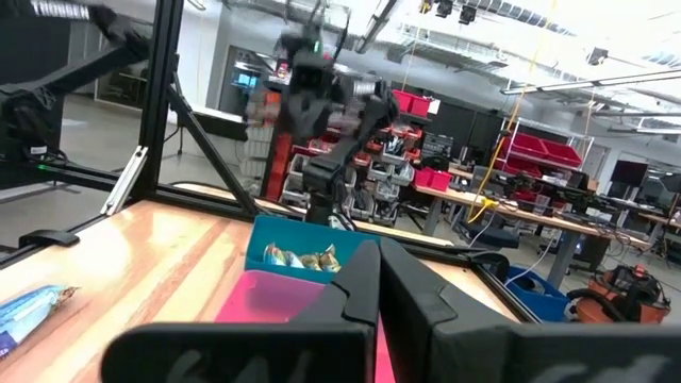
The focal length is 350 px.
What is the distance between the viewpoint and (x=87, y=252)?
0.451 m

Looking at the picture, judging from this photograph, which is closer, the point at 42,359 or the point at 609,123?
the point at 42,359

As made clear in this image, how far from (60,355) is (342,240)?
38.9 centimetres

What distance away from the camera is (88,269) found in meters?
0.417

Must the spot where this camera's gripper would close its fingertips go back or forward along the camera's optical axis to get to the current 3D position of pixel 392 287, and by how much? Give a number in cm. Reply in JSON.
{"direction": "back", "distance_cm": 2.8}

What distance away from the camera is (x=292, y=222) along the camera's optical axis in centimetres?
57.0

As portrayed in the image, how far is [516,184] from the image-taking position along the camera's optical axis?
8.982 ft

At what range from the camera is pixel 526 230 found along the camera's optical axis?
356.1 centimetres

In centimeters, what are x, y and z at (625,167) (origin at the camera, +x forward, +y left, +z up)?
(351.7, -292.5, 26.3)

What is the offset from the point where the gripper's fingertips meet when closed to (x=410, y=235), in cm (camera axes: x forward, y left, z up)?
(73.6, -15.6, -8.6)

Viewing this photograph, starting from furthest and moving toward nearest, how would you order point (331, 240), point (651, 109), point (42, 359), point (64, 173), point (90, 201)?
point (651, 109), point (90, 201), point (64, 173), point (331, 240), point (42, 359)

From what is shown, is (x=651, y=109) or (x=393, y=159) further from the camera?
(x=651, y=109)

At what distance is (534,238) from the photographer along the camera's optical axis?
3534 mm

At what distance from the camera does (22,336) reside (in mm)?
294

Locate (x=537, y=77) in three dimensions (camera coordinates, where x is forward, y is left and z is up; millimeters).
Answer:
(4322, -2478, 1471)

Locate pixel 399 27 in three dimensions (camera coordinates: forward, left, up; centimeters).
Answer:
(429.4, -71.5, 208.4)

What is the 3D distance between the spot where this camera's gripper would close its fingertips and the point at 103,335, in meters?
0.343

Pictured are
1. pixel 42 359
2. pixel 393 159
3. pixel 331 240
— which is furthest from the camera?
pixel 393 159

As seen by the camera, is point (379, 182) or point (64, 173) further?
point (379, 182)

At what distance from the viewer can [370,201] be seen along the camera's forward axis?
226.1cm

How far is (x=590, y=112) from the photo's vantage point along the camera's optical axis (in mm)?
4416

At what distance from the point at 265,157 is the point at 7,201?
1643mm

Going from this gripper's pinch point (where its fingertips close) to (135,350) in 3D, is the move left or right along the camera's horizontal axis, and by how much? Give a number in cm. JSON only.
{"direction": "left", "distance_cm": 3.2}

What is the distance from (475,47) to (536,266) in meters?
2.811

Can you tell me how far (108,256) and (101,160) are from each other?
2.952 m

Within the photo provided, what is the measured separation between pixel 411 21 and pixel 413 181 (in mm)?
2889

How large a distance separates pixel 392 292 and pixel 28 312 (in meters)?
0.378
